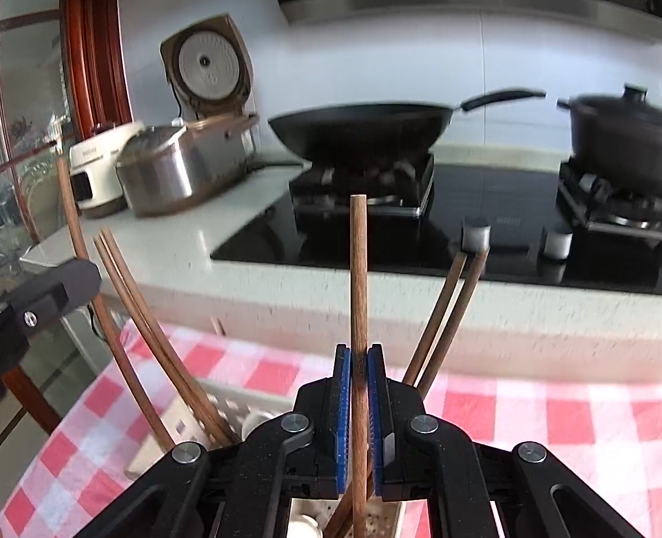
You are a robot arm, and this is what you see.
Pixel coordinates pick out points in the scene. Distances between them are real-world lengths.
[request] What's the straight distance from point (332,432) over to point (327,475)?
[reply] 1.2 cm
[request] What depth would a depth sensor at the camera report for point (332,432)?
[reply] 7.6 cm
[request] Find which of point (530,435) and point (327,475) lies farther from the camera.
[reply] Point (530,435)
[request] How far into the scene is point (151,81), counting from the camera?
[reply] 95.4 cm
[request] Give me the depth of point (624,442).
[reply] 22.2 cm
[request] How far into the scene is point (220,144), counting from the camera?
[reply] 70.2 cm
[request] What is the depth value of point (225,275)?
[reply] 43.0 cm
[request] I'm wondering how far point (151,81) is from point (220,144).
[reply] 59.2 cm
